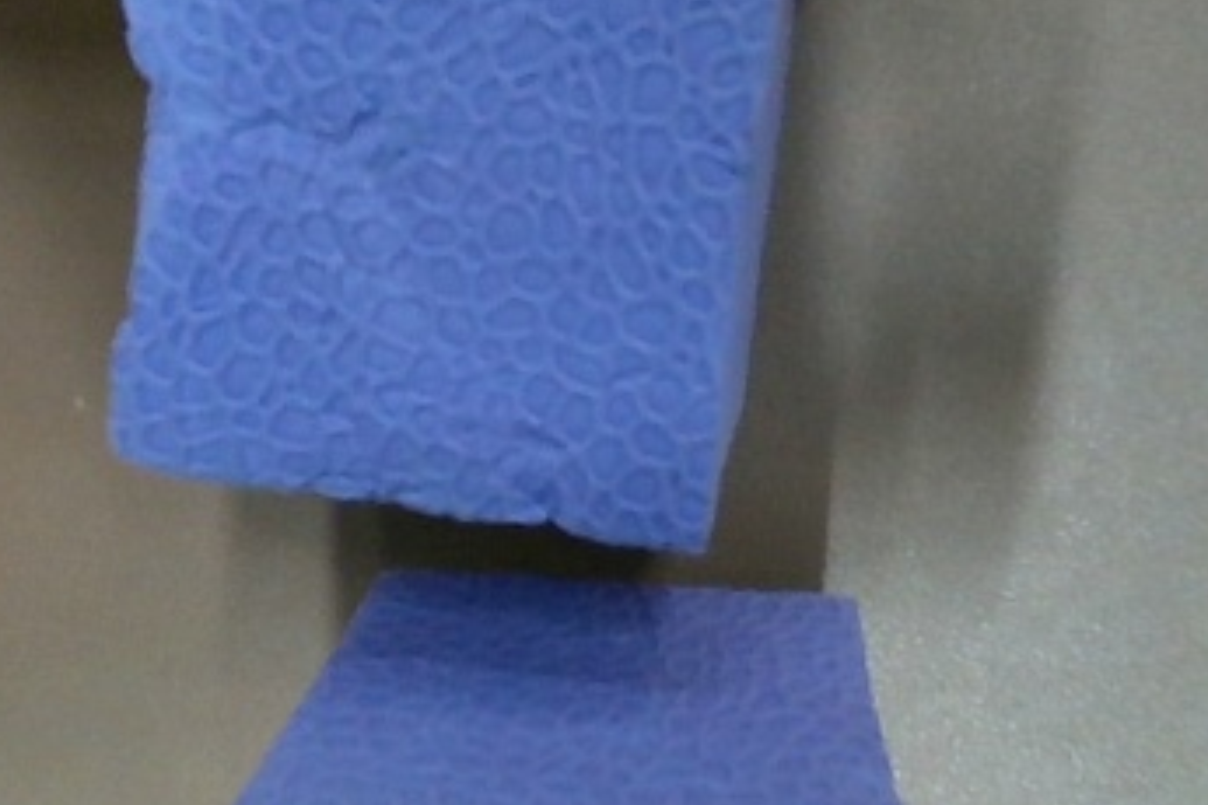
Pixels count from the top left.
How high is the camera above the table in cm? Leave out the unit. 17.9
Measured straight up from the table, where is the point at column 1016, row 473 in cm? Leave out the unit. 0.0
